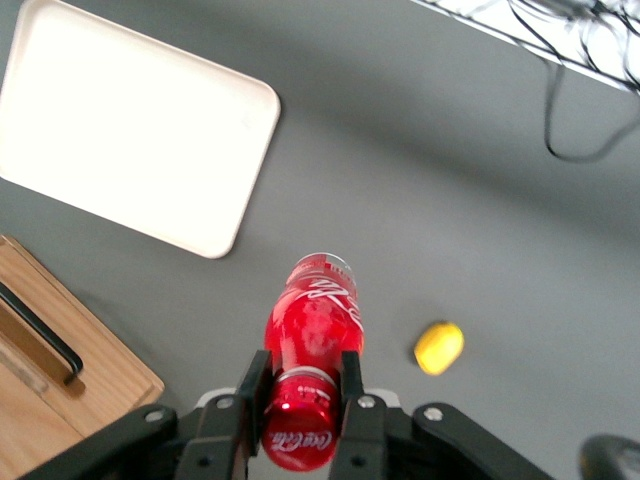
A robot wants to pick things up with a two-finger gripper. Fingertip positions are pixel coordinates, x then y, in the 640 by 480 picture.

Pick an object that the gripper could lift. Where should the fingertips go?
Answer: [[410, 355], [464, 334]]

